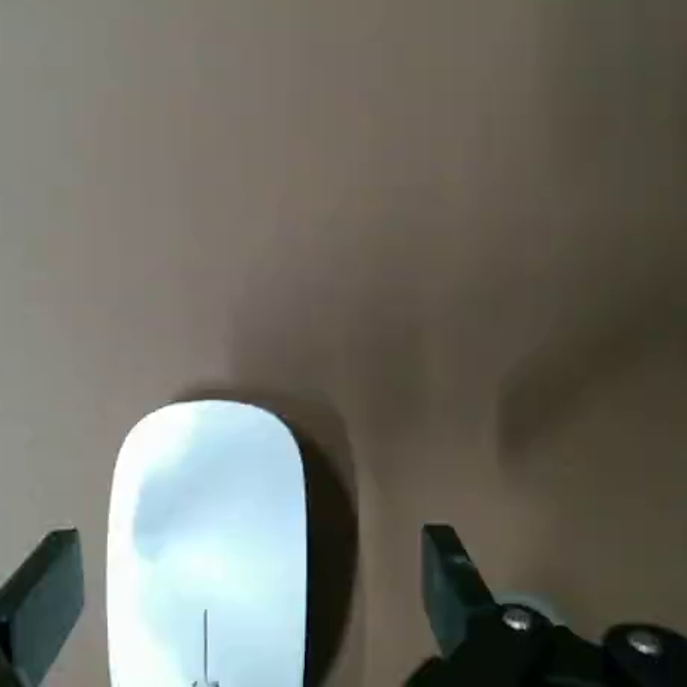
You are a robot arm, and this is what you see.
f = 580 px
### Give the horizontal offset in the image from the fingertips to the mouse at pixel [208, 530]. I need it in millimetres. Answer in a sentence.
The lateral shift required before the jaws line up with the mouse at pixel [208, 530] is 14mm to the left.

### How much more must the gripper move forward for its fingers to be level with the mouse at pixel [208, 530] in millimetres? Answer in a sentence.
Along the tool axis, the mouse at pixel [208, 530] sits beyond the tool tip by 8mm.

